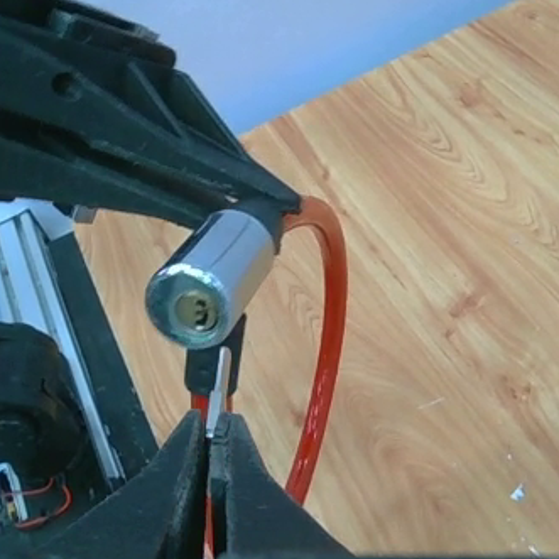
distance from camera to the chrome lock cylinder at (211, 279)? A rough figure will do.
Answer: I'd estimate 7 inches.
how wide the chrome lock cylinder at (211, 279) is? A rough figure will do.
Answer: Around 1 inch across.
